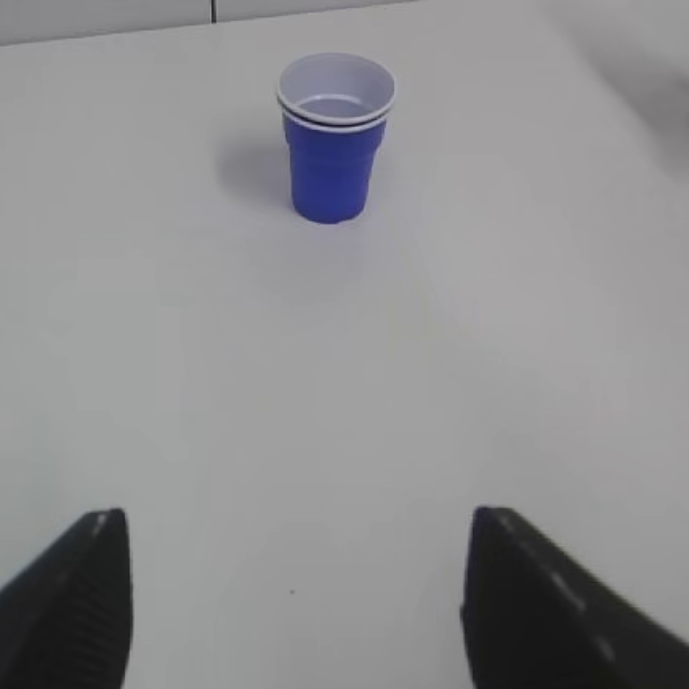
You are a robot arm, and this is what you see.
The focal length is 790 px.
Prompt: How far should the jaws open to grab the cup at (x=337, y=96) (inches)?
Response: 2.2in.

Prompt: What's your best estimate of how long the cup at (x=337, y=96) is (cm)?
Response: 10.5cm.

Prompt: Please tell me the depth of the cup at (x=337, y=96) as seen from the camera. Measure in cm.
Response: 51.3cm.

